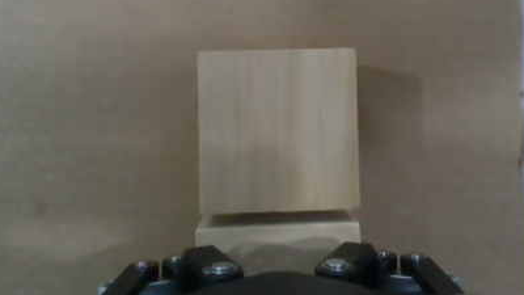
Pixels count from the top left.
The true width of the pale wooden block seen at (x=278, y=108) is 58 millimeters.
